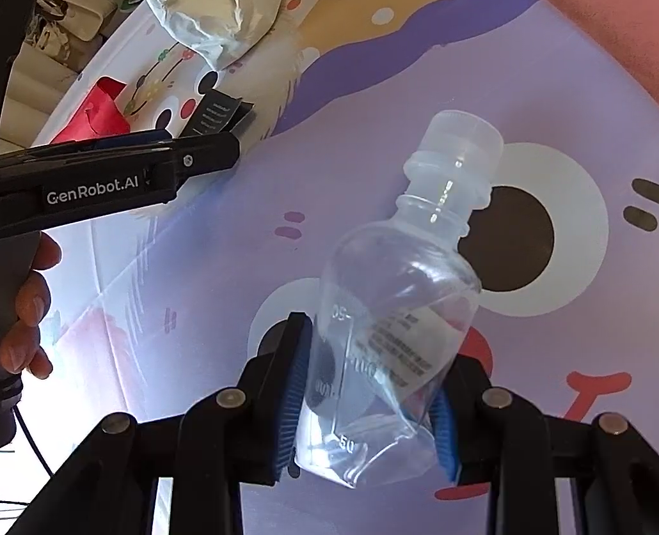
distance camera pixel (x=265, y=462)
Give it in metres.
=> Estimated at 0.07 metres.
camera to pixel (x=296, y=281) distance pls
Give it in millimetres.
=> The camera is 179 millimetres from pixel (x=296, y=281).
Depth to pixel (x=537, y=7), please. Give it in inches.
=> Estimated at 5 inches.
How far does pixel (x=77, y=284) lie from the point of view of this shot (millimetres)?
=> 280 millimetres or so.
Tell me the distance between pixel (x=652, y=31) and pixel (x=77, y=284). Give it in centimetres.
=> They're about 42 centimetres apart.
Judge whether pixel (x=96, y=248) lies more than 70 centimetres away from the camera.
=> no
